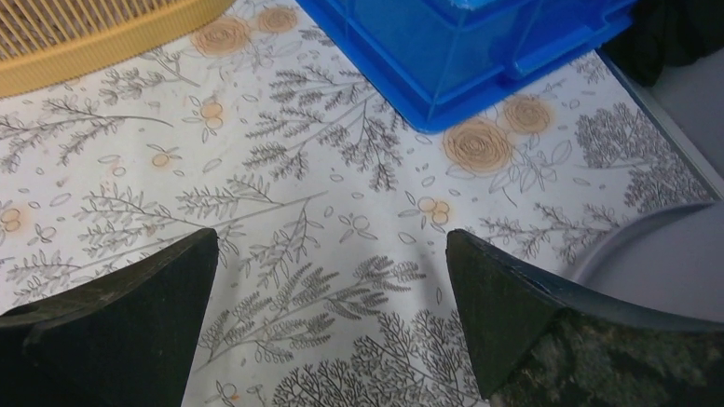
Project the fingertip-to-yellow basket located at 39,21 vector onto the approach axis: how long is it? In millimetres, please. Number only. 139
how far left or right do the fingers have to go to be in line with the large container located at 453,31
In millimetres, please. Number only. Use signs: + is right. +55
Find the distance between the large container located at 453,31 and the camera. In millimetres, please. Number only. 179
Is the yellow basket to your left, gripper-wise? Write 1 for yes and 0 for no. 1
